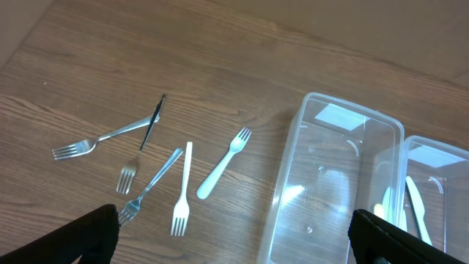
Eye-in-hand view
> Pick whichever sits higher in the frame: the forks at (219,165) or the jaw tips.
the forks at (219,165)
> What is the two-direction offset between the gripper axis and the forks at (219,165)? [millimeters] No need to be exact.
30 left and 182 down
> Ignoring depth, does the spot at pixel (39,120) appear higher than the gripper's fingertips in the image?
yes
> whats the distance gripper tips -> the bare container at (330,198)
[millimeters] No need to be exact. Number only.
420
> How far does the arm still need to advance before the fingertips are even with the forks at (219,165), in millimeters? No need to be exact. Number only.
308
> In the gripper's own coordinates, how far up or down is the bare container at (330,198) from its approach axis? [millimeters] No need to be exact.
245 down
